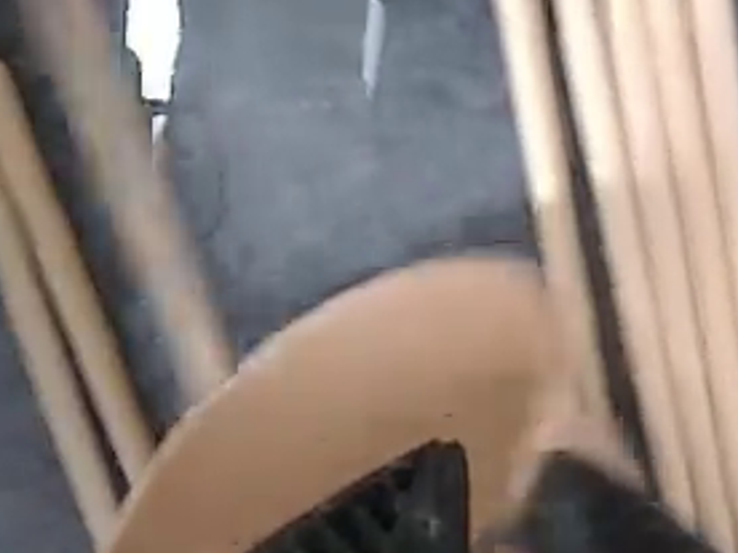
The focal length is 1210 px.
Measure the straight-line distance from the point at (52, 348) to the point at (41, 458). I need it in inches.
around 1.0 inches

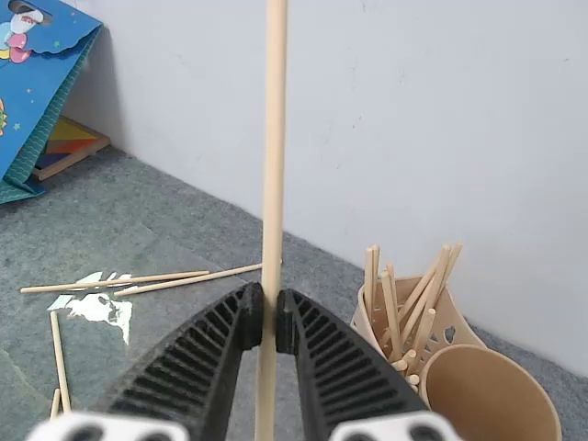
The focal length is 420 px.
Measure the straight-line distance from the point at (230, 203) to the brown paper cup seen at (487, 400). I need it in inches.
around 15.0 inches

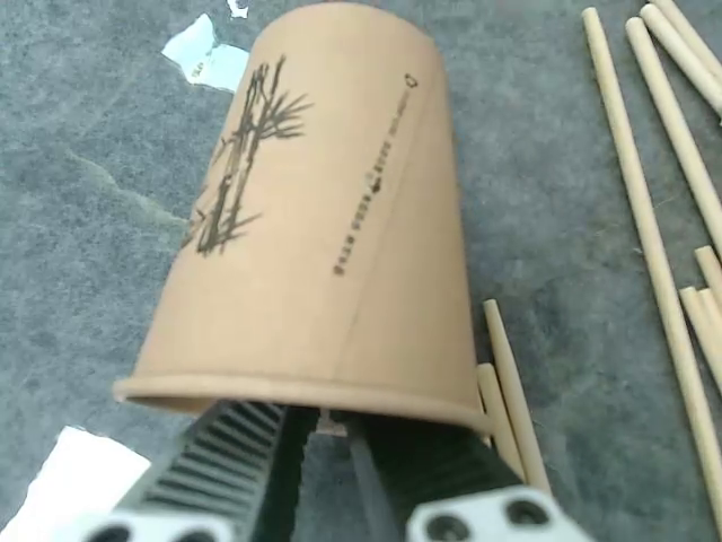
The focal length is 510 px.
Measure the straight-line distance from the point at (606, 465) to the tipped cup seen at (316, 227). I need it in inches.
around 4.9 inches

